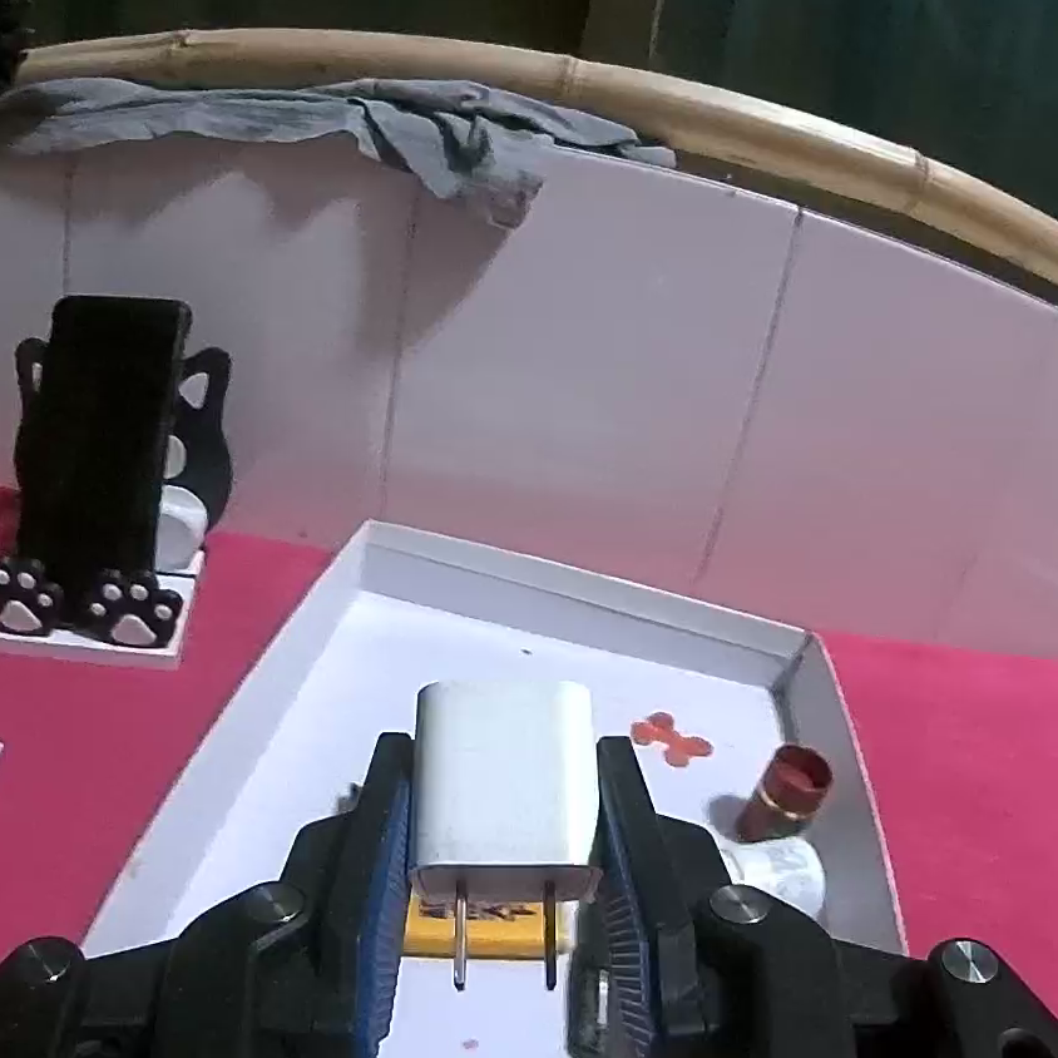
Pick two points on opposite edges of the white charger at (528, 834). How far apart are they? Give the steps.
Physical size ≈ 2.3 cm
Edge pixels: (413, 834), (593, 834)
Size in pixels = 593 - 413 = 180 px
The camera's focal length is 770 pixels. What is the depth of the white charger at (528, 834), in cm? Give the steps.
Distance = focal length × physical size / size in pixels = 770 × 2.3 / 180 = 9.8 cm
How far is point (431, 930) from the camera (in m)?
0.23
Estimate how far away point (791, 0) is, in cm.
44.2
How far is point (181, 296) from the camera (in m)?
0.37
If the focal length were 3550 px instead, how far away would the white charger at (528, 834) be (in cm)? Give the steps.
Distance = focal length × physical size / size in pixels = 3550 × 2.3 / 180 = 45.4 cm
